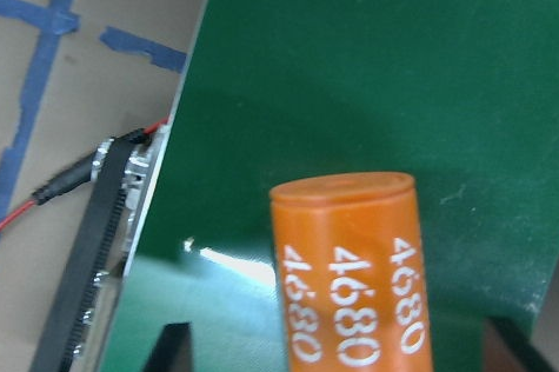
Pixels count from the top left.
### What planar nudge makes the fingers point straight at the orange cylinder in cm?
right: 0.5 centimetres, then up: 1.3 centimetres

### Quick one: depth of the orange cylinder in cm?
15.2 centimetres

